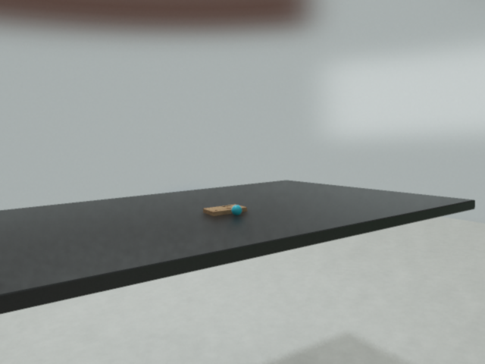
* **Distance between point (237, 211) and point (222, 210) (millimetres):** 57
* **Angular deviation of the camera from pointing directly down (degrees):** 84
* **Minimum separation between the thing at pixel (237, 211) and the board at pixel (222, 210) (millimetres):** 21
